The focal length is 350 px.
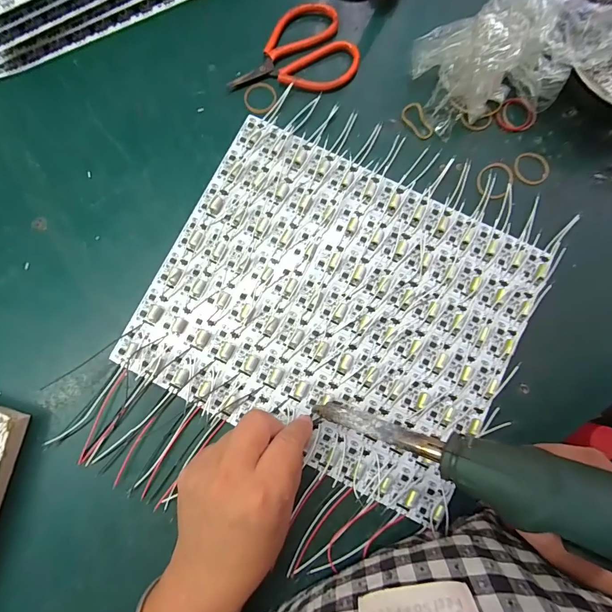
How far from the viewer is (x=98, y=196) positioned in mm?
301

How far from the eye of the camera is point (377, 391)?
27.7cm

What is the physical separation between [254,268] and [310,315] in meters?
0.061

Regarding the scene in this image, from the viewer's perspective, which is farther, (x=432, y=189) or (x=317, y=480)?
(x=432, y=189)

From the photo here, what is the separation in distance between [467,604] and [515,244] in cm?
25.7

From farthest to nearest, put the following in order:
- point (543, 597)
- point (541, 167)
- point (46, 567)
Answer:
1. point (541, 167)
2. point (46, 567)
3. point (543, 597)

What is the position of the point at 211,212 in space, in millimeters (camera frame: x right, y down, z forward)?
(-80, -79, 298)

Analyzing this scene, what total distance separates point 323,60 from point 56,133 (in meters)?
0.247

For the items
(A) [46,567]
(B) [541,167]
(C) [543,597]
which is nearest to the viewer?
(C) [543,597]

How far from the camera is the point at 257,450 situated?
214 mm

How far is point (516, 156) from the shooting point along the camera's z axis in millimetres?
309

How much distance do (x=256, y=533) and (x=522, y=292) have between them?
271 millimetres

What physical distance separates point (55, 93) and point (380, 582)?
0.456 metres

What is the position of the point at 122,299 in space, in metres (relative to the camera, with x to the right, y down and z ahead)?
(-0.153, -0.005, 0.288)

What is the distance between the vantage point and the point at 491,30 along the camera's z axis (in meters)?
0.247

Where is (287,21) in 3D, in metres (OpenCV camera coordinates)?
(-0.017, -0.252, 0.321)

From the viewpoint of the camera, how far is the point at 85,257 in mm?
294

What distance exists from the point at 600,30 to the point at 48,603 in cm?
58.7

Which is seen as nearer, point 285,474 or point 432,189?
point 285,474

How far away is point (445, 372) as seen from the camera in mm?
280

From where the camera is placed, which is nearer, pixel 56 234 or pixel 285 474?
pixel 285 474

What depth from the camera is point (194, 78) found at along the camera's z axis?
0.322m

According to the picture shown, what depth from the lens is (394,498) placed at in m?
0.264
